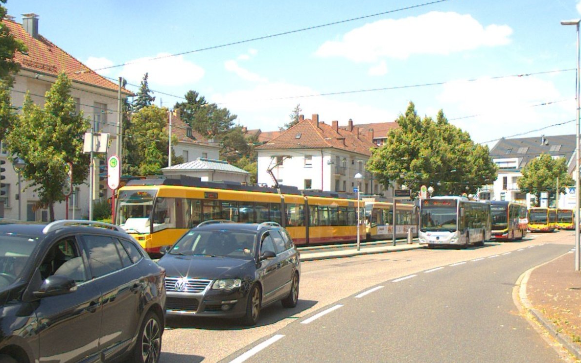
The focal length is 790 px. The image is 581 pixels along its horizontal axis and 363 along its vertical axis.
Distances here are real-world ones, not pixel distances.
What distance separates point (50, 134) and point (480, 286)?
71.3 ft

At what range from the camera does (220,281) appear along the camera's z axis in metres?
11.5

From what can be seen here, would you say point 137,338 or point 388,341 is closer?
point 137,338

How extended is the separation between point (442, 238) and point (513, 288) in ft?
90.6

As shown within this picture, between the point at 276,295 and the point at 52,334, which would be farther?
the point at 276,295

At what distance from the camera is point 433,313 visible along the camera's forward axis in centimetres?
1360

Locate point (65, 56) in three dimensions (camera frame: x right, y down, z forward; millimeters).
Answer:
(-15998, -8487, 57635)

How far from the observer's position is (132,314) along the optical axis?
292 inches

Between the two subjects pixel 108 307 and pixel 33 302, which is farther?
pixel 108 307

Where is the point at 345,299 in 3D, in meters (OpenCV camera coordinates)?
(1.11, 2.27, 15.79)

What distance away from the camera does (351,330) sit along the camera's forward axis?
444 inches

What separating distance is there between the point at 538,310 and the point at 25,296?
10.1 metres

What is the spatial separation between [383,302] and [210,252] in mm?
3742

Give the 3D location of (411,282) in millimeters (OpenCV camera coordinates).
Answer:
(3149, 2496, 20351)

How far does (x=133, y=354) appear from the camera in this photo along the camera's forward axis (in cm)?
773

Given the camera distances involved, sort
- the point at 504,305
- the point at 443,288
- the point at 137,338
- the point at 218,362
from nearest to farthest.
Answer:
the point at 137,338 → the point at 218,362 → the point at 504,305 → the point at 443,288

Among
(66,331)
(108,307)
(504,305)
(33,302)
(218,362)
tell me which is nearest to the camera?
(33,302)

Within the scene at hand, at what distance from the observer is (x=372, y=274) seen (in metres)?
22.8

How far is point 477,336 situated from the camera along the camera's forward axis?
35.5 ft

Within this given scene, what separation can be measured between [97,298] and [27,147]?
29598 mm

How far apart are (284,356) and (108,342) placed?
102 inches

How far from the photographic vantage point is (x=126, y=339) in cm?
726

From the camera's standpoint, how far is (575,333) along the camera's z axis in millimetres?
10470
